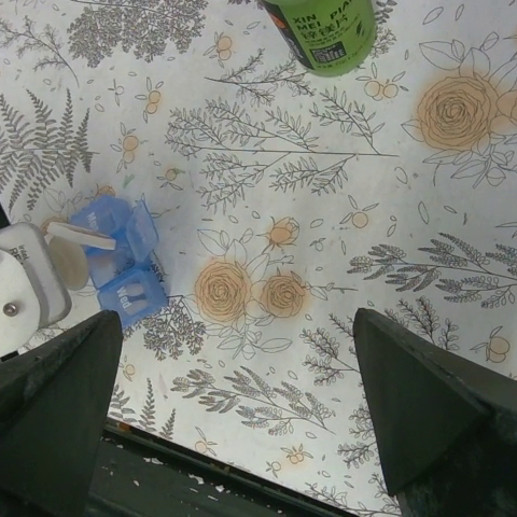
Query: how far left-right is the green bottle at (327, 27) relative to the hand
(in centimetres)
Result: Right: 4.4 centimetres
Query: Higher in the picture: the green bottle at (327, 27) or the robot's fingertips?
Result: The green bottle at (327, 27)
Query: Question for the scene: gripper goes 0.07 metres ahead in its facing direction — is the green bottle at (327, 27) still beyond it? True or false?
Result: True
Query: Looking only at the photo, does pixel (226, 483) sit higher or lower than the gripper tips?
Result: Lower
